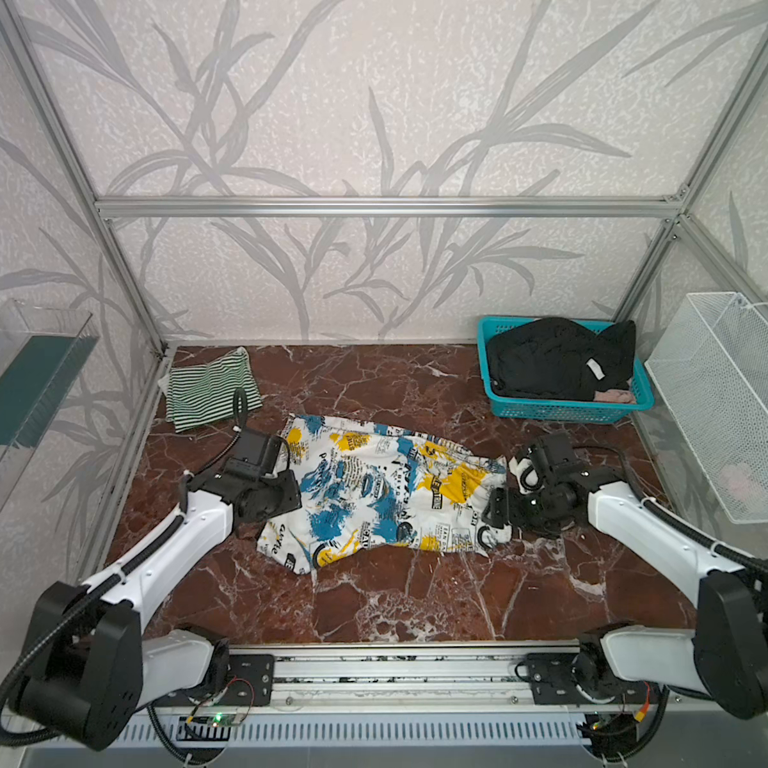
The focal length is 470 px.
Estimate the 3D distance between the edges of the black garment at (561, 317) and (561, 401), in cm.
23.7
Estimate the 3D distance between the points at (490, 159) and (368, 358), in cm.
52.9
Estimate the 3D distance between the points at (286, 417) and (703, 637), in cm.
83.3
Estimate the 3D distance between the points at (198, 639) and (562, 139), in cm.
104.3
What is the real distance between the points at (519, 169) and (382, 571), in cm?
82.4
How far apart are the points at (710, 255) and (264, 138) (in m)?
0.87
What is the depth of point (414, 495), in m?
0.94
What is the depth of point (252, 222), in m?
1.02
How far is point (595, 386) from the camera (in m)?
1.03
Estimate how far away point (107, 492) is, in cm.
102.5
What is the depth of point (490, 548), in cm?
88.8
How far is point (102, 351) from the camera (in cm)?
104.0
